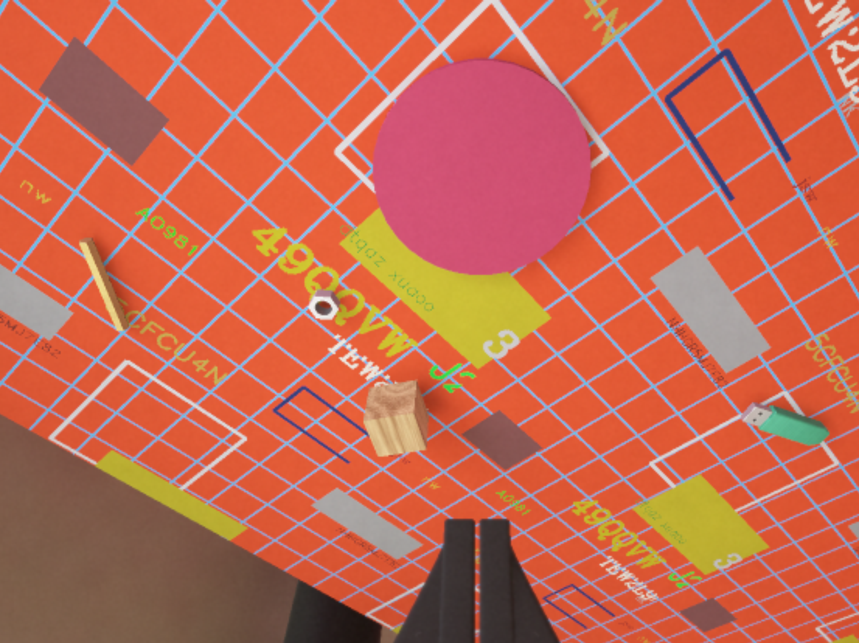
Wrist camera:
1. left/right distance from the fingertips to the spot at pixel column 611, row 295
(in inches) Just the number. Count right as positive.
2.7
2. Would you say the driver bit at pixel column 103, row 283 is less than 5.7 inches from the gripper's fingertips? Answer yes or no.
No
3. Gripper pointing at the spot at pixel column 665, row 135 with under 2 inches of offset from its axis? Answer yes or no.
No
4. How far to the left or right of where the gripper is pointing is the plug at pixel column 785, row 424, in inches? Just the number. Count right as positive.
7.0
5. The nut at pixel column 320, row 309: nearer than 5 inches to the end effector's fingertips? Answer yes or no.
No
